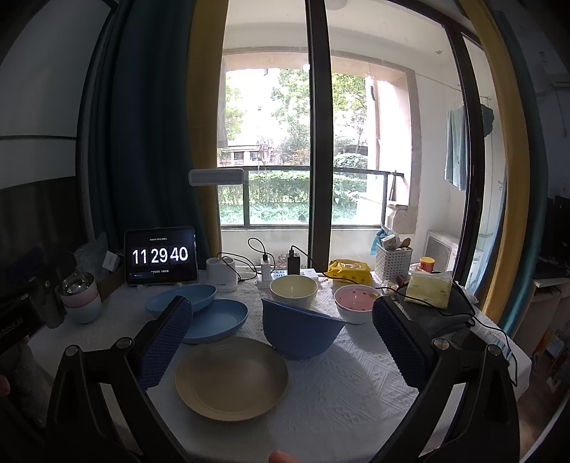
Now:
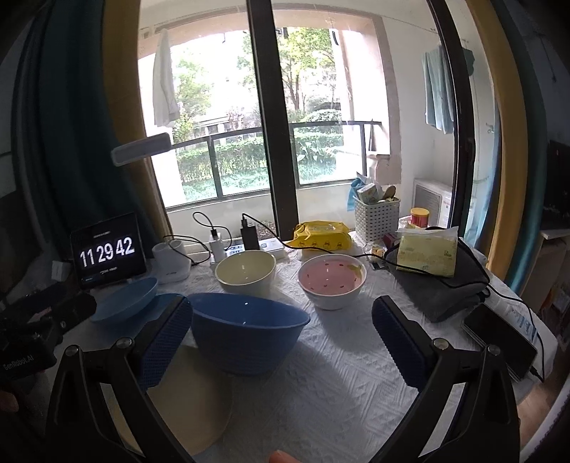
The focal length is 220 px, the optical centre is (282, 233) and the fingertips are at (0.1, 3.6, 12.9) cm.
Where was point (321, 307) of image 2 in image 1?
[349, 321]
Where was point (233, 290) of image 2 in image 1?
[286, 302]
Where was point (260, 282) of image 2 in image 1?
[307, 298]
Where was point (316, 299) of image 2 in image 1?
[346, 314]
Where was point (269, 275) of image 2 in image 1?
[313, 294]
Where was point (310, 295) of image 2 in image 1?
[342, 311]
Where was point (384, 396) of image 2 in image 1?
[393, 381]
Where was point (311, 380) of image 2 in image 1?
[342, 368]
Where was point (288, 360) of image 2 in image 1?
[325, 354]
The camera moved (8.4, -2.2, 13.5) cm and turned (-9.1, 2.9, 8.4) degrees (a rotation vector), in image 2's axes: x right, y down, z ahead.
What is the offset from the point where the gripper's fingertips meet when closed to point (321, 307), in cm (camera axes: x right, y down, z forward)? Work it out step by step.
In image 1: (349, 321)
Lens distortion: too large to triangulate
Depth ≈ 34.3 cm
Right of the camera ≈ 6.5 cm
Down from the camera ≈ 12.2 cm
Offset = (right, down, depth) − fingertips = (6.5, 12.2, 34.3) − (0.1, 3.6, 12.9) = (6.4, 8.6, 21.4) cm
Between the fingers? no
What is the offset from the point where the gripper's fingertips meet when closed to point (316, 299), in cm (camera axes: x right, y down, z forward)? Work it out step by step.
In image 1: (346, 314)
Lens distortion: too large to triangulate
Depth ≈ 32.7 cm
Right of the camera ≈ 5.3 cm
Down from the camera ≈ 10.3 cm
Offset = (right, down, depth) − fingertips = (5.3, 10.3, 32.7) − (0.1, 3.6, 12.9) = (5.2, 6.7, 19.8) cm
Between the fingers? no
